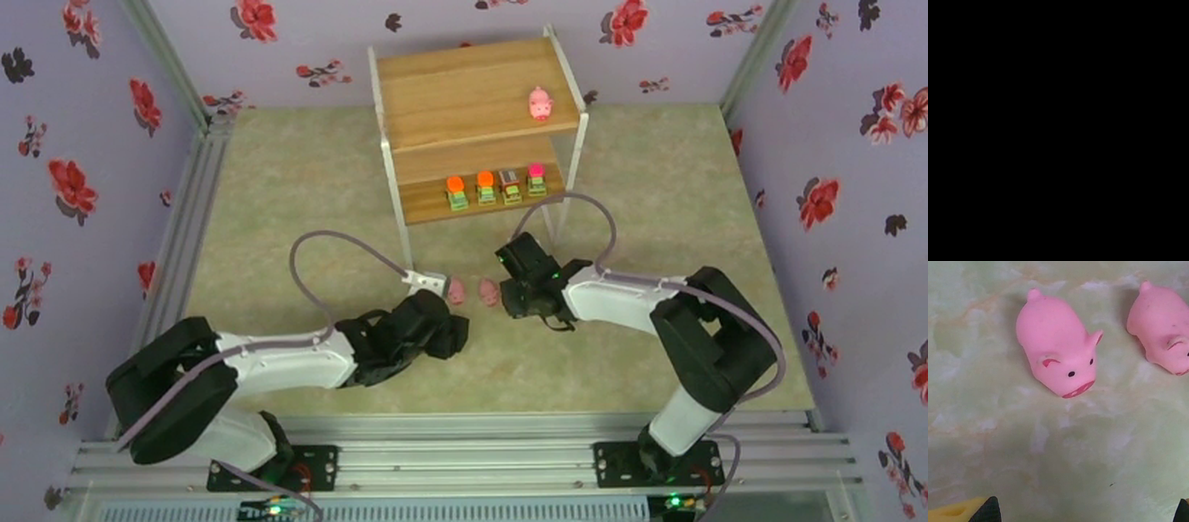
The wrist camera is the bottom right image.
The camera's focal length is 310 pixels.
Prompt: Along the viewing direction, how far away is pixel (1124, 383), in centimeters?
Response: 15.7 cm from the camera.

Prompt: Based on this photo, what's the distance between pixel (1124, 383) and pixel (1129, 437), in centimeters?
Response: About 2.8 cm.

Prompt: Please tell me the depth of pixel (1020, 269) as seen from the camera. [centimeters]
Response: I'd say 17.0 cm.

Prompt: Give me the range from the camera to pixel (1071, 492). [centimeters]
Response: I'd say 13.7 cm.

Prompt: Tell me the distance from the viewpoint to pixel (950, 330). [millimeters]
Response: Close to 153 mm.

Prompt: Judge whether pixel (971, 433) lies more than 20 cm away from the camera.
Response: nope

